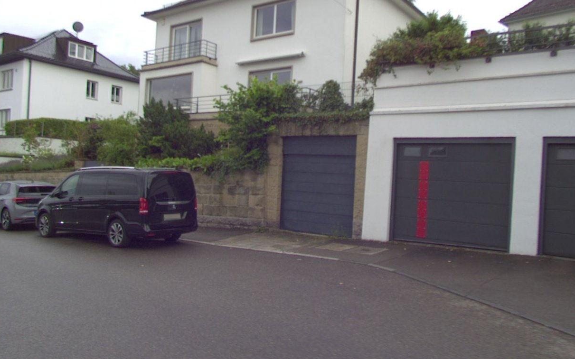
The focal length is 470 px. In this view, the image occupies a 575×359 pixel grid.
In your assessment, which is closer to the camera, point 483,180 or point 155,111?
point 483,180

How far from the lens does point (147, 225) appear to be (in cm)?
1079

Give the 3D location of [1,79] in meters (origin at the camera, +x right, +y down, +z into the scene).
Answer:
(-24.16, -8.24, 38.93)

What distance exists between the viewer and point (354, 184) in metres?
12.7

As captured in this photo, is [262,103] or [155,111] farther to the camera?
[155,111]

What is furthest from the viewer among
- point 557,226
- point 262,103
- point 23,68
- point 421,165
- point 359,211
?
point 23,68

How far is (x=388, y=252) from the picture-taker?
10485 millimetres

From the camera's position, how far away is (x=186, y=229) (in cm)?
1163

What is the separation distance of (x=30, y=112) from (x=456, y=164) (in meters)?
36.0

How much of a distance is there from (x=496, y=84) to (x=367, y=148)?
3.29 meters

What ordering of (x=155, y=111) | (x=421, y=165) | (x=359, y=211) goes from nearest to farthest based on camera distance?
(x=421, y=165), (x=359, y=211), (x=155, y=111)

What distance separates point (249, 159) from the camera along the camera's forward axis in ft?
47.8

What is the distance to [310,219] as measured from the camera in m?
13.5

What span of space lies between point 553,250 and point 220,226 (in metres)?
9.14

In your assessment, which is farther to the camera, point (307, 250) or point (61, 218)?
point (61, 218)

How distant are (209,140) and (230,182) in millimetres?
4518

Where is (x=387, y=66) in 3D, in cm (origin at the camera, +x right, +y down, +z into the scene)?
(254, -281, 1211)

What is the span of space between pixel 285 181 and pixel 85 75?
33.0 meters

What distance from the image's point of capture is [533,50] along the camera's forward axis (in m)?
10.2

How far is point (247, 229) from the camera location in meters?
14.4

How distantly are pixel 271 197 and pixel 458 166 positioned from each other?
17.8ft

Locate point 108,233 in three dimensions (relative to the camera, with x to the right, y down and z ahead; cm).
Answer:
(-429, 124, 1117)

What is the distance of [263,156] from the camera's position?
1412 centimetres
